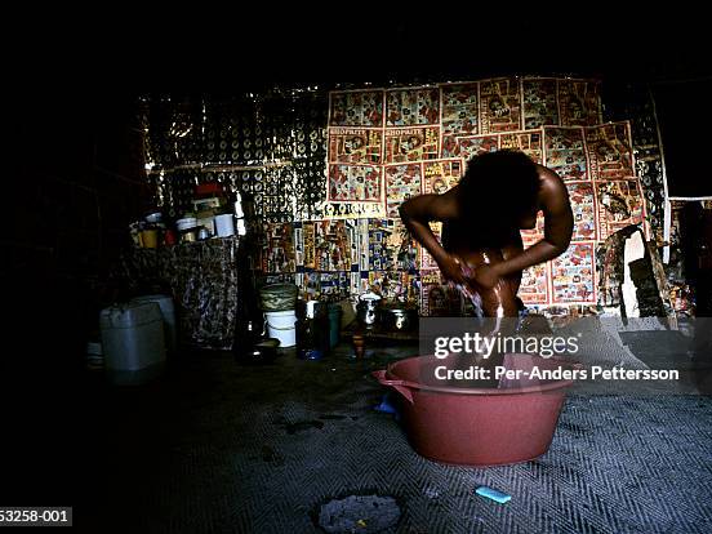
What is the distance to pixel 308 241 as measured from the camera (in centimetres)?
505

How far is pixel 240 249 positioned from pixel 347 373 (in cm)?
175

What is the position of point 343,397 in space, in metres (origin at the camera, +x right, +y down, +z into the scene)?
(-0.09, 0.87, 2.93)

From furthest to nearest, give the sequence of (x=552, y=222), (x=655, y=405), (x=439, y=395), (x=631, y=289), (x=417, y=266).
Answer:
(x=417, y=266) > (x=631, y=289) > (x=655, y=405) > (x=552, y=222) > (x=439, y=395)

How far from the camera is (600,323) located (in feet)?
14.7

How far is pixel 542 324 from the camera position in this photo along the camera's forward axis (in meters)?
4.54

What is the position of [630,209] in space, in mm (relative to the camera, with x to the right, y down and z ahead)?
(2721, -571, 4419)

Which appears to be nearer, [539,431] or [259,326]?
[539,431]

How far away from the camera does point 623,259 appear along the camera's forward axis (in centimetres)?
414

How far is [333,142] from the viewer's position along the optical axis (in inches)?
194

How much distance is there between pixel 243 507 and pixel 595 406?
2142 mm

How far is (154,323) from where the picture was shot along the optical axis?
11.5 ft

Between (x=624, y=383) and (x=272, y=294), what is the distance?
3133 millimetres

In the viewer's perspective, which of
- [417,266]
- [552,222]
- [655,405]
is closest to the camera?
[552,222]

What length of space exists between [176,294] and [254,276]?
952 mm

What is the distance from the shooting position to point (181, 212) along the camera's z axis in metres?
5.24

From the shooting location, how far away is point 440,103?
481cm

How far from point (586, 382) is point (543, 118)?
9.10 feet

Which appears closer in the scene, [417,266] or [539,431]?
[539,431]

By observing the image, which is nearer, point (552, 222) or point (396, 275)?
point (552, 222)

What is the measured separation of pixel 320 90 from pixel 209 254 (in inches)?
88.2

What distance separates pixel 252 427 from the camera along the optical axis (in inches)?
95.6

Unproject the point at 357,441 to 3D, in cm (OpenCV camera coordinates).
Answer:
(1, 88, 220)
